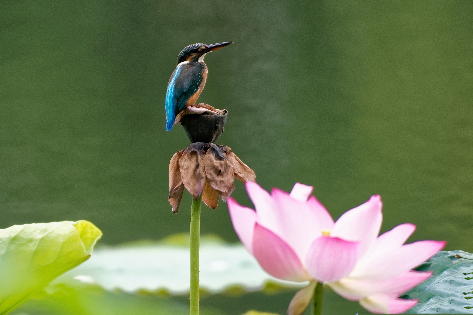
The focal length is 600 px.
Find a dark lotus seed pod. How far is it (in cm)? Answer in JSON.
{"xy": [203, 123], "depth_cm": 86.1}
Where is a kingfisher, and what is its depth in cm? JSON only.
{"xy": [187, 79], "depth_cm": 86.8}
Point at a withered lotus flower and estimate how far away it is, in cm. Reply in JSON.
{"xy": [204, 159], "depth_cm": 82.1}
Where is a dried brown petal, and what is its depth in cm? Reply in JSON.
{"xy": [175, 182], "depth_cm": 83.5}
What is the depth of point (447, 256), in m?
0.834
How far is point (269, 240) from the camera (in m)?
0.555
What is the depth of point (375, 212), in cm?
58.9
